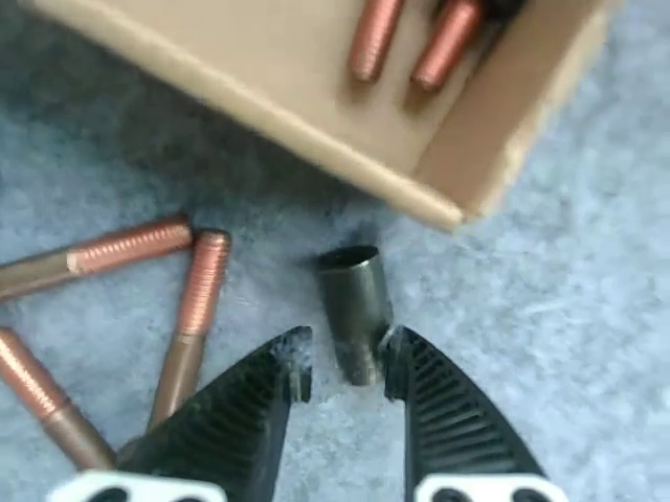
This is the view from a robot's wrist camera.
The longest measurement of the black sleeve is around 0.036 m.
The width of the black sleeve is 0.017 m.
The black sleeve lies at roughly 0.118 m from the camera.
